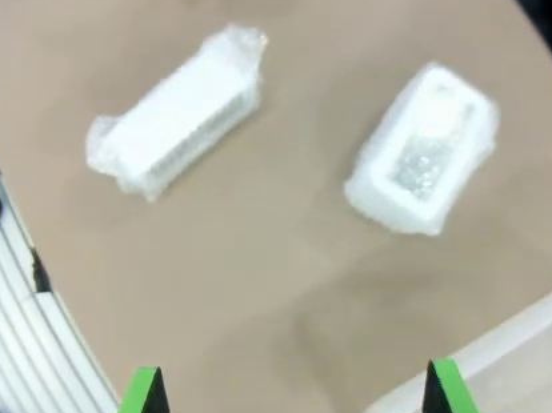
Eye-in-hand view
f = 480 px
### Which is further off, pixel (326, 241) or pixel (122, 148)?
Pixel (326, 241) is deeper.

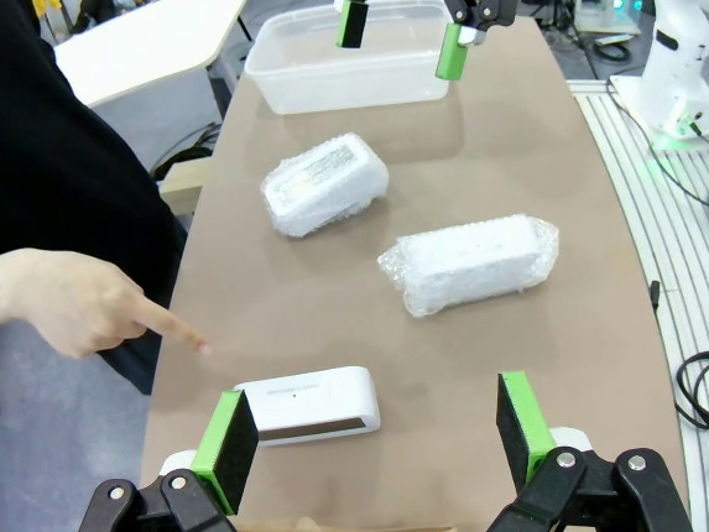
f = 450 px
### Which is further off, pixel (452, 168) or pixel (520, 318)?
Pixel (452, 168) is deeper.

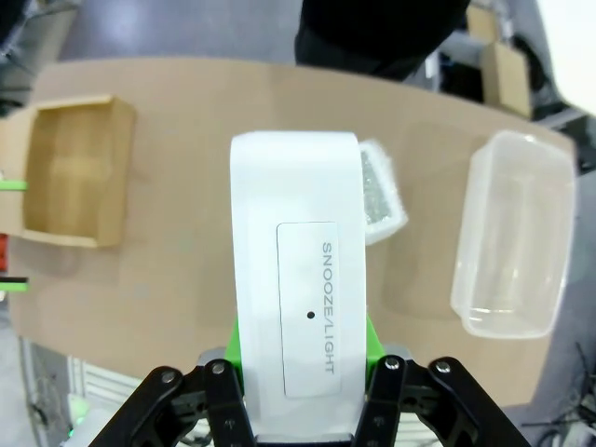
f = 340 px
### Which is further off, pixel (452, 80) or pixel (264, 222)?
Pixel (452, 80) is deeper.

